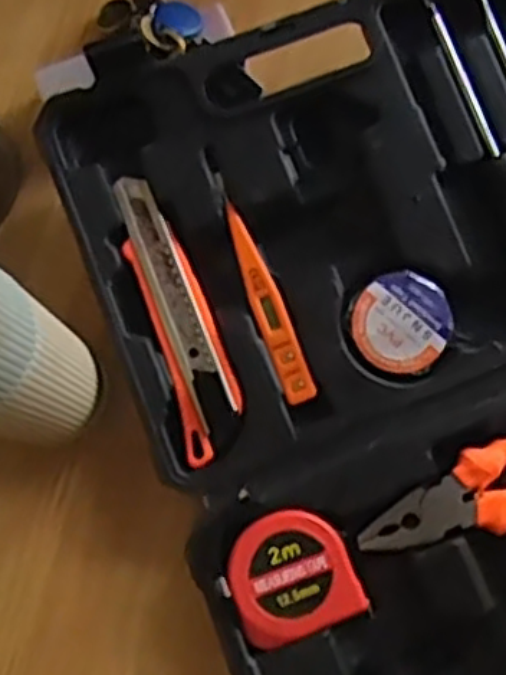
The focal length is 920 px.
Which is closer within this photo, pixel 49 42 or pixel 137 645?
pixel 137 645

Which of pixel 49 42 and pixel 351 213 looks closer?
pixel 351 213

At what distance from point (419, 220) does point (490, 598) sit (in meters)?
0.189

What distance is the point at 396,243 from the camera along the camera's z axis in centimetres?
47.5

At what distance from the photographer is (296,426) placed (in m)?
0.467

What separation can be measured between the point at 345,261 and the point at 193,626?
198mm

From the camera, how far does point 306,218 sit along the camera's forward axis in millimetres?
479

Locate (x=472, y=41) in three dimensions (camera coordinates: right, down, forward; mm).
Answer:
(120, -162, 483)

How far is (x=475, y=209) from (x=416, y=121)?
5.6cm

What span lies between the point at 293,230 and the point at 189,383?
96mm

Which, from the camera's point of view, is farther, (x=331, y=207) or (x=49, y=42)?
(x=49, y=42)

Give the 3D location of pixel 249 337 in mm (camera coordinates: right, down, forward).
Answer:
(-2, -1, 474)

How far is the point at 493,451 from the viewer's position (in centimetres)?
46.3

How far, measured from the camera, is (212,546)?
0.452 metres

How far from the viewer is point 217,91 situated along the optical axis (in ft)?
1.616

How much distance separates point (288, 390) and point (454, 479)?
0.094m

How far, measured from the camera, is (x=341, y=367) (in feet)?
1.543

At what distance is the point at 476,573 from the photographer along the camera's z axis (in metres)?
0.452

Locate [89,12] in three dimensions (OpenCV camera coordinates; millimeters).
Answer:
(-100, -200, 554)

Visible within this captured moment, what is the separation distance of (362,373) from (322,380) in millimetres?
21

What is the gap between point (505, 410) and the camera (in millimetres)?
460
